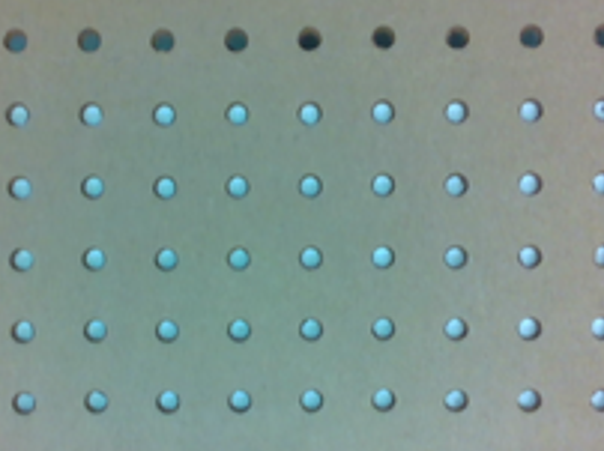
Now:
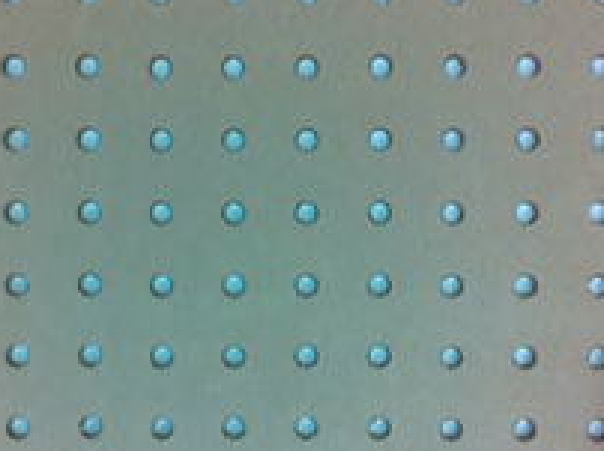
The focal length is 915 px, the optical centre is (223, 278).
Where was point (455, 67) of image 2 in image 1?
[457, 185]
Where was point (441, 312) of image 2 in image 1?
[445, 426]
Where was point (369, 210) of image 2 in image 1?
[372, 326]
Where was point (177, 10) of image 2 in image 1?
[182, 132]
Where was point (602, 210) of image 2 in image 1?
out of view
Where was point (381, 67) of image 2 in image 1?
[383, 185]
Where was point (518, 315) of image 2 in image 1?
[522, 429]
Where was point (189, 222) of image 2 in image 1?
[195, 340]
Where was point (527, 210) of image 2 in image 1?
[530, 326]
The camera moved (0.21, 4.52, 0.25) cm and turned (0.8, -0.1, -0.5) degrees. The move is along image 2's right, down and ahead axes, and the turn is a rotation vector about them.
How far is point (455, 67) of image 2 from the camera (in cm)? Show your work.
Same point in image 1: (457, 185)
Lens distortion: small
Without the rotation = (457, 185) rotated by (-0.8, 0.1, 0.5) degrees = (459, 200)
Disparity in y = 200 - 67 = 133 px
Pixels from centre = 200 - 278 = -78 px
Depth = (focal length * move down - pixels from centre * move ahead) / disparity = (915 * 4.52 - (-78) * 0.25) / 133 = (4135.8 - (-19.5)) / 133 = 4155.3 / 133 = 31.2 cm
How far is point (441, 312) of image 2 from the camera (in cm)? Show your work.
Same point in image 1: (445, 426)
Lens distortion: small
Without the rotation = (445, 426) rotated by (-0.8, 0.1, 0.5) degrees = (446, 441)
Disparity in y = 441 - 312 = 129 px
Pixels from centre = 441 - 278 = 163 px
Depth = (focal length * move down - pixels from centre * move ahead) / disparity = (915 * 4.52 - 163 * 0.25) / 129 = (4135.8 - 40.75) / 129 = 4095.05 / 129 = 31.7 cm
